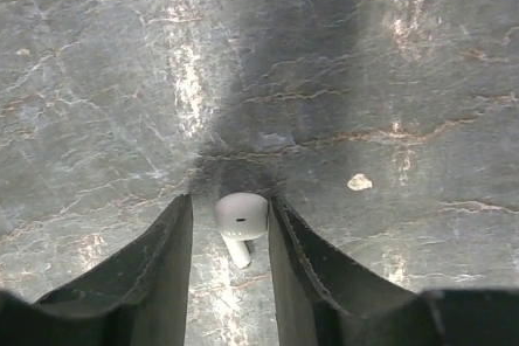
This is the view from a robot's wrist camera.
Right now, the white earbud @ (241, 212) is 4 millimeters from the gripper tips.
